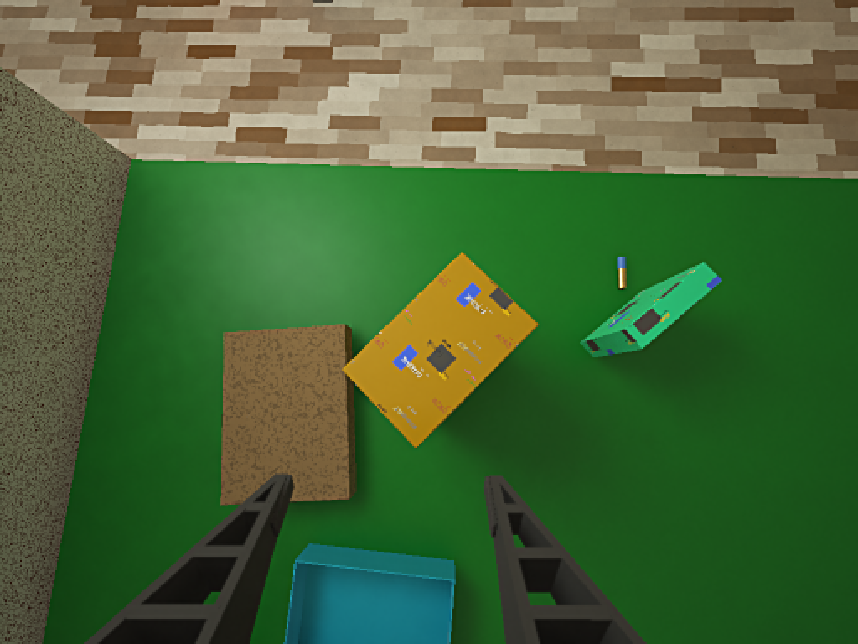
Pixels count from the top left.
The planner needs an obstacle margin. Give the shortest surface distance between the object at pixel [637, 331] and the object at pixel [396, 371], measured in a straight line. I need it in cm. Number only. 10.3
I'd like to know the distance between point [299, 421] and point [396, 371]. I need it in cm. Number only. 24.2
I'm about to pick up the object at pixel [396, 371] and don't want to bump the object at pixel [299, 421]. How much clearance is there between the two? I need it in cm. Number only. 4.5
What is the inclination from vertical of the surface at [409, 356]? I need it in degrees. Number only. 90
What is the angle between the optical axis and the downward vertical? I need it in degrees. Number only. 9
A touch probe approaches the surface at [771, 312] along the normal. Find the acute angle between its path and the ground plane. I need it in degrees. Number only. 90
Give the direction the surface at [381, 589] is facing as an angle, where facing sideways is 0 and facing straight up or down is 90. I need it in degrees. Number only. 90
